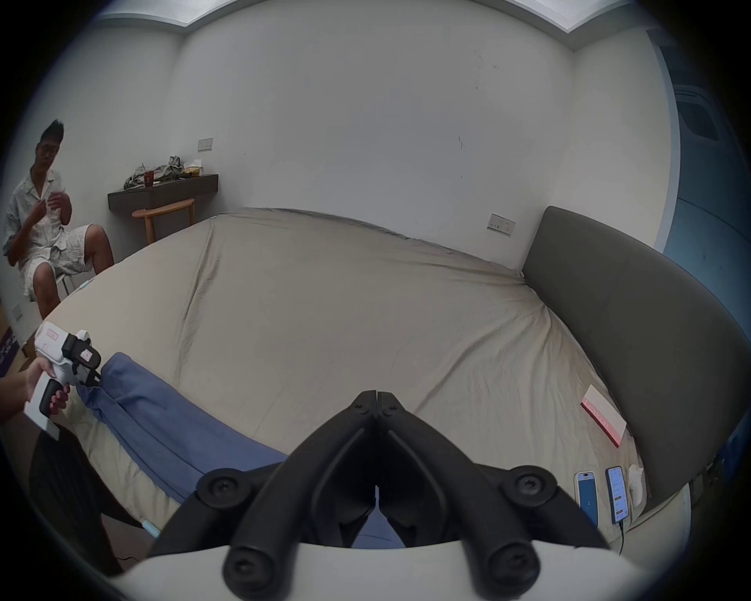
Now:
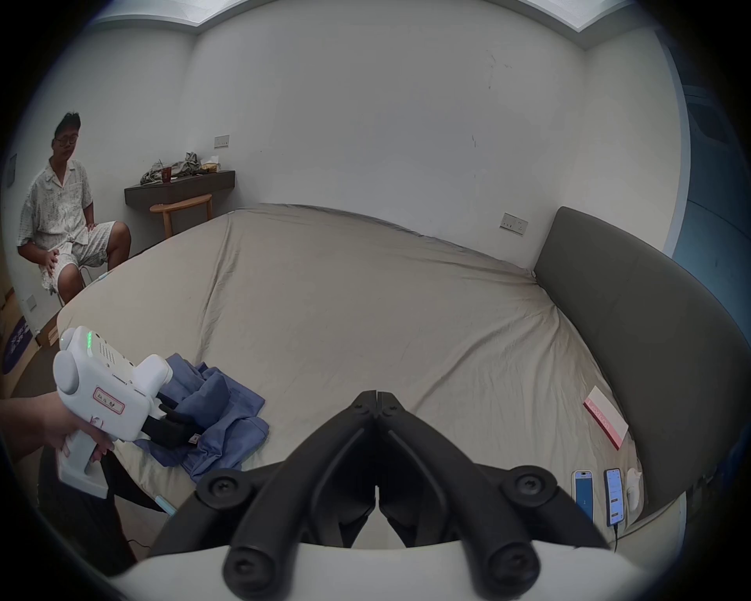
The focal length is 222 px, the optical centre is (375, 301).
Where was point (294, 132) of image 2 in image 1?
[278, 134]
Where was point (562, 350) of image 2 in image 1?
[555, 351]
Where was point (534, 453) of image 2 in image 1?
[534, 455]
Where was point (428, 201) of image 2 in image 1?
[415, 203]
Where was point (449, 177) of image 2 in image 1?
[435, 179]
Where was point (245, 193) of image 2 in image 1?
[227, 197]
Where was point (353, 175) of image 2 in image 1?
[337, 177]
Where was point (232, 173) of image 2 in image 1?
[216, 176]
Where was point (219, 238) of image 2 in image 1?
[200, 243]
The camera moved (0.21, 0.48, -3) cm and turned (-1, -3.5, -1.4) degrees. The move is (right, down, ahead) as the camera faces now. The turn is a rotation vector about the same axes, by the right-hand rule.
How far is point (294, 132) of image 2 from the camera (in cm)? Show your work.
Same point in image 1: (278, 134)
Lens distortion: too large to triangulate
Depth by eye: about 111.2 cm
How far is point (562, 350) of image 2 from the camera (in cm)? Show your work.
Same point in image 1: (555, 351)
Lens distortion: too large to triangulate
Depth by eye: about 59.8 cm
